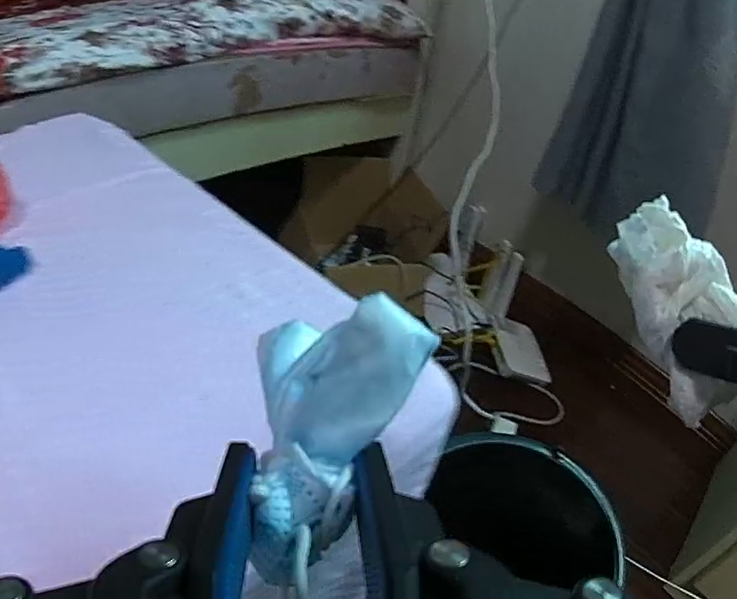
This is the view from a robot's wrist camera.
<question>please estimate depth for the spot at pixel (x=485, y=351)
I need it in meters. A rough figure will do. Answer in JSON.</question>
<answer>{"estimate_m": 0.94}</answer>
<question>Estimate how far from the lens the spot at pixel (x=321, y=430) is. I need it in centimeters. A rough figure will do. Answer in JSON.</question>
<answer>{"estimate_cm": 11}</answer>
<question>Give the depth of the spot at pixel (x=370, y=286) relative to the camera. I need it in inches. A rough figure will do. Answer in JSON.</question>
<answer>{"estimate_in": 37}</answer>
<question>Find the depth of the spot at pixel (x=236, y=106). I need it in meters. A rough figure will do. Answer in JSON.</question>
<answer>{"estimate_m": 0.74}</answer>
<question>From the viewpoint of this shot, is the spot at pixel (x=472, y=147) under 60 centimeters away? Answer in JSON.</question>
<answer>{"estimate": false}</answer>
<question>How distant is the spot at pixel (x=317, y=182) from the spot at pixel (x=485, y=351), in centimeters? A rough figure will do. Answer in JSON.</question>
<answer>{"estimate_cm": 49}</answer>
